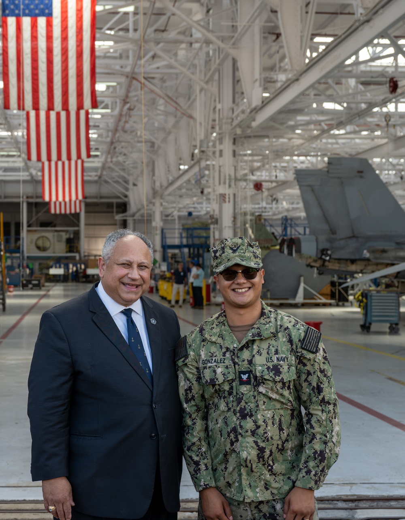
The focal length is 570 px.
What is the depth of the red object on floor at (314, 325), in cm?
1028.9
